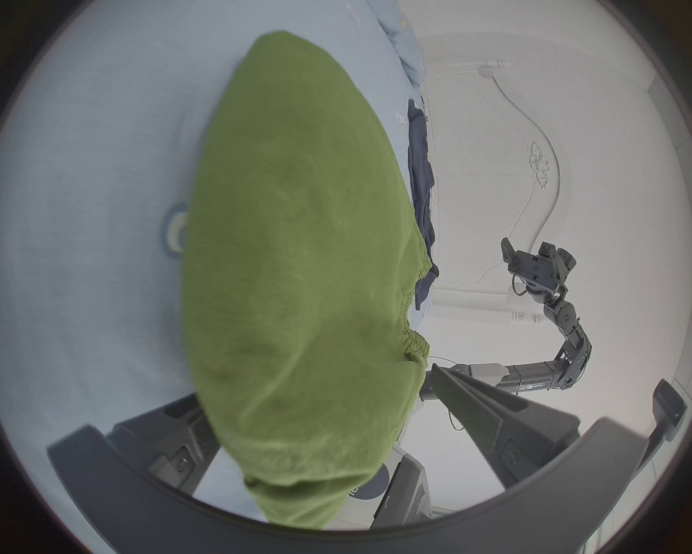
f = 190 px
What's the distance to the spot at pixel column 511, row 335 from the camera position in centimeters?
65.8 cm
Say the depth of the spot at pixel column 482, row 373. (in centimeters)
36.5 cm
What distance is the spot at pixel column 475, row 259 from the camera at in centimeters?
72.7 cm
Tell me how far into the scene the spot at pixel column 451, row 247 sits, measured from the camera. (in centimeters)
77.9 cm
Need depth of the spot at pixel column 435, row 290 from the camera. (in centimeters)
83.4 cm
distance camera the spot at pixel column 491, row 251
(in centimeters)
68.5 cm
